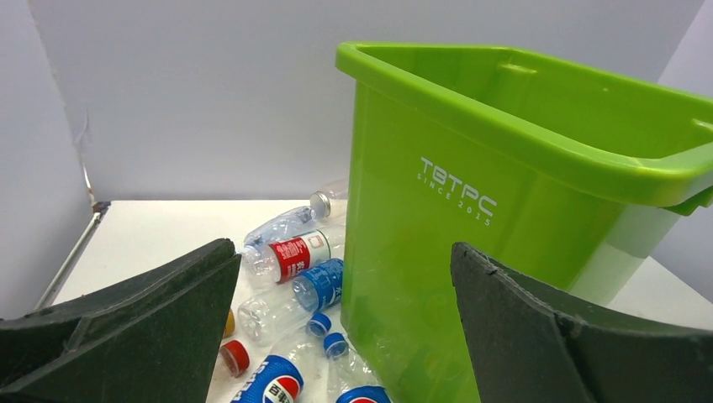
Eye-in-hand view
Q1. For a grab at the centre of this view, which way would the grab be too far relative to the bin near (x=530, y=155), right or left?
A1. Left.

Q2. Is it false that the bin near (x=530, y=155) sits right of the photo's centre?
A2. No.

